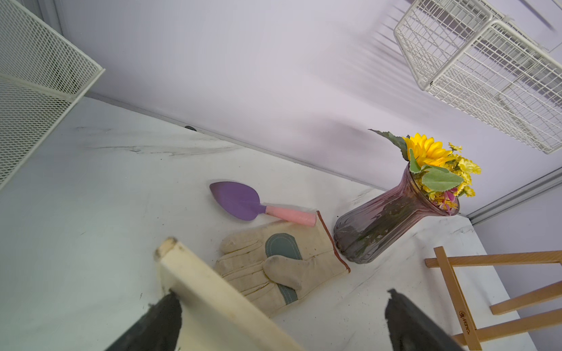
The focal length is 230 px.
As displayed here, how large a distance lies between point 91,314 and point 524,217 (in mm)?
1067

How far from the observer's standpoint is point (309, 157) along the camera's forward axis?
597 millimetres

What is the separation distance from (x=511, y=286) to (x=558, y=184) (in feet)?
1.019

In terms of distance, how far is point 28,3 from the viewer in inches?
13.33

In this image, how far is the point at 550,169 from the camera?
0.626 m

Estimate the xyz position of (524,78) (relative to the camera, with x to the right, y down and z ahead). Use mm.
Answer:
(467, -175, 423)

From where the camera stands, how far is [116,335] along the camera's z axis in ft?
0.911

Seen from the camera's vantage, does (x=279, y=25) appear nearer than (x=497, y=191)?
Yes

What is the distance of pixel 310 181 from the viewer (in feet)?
1.800

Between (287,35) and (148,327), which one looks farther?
(287,35)

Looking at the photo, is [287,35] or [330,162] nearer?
[287,35]

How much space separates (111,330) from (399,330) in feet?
1.103

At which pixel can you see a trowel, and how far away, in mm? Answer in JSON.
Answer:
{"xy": [245, 202], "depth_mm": 439}

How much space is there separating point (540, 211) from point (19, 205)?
46.19 inches

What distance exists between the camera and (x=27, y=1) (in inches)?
13.26

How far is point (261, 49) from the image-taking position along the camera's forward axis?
405mm

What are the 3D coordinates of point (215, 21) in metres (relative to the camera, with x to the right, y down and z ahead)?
(-0.105, -0.234, 0.375)

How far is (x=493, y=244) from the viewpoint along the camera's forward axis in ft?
2.427
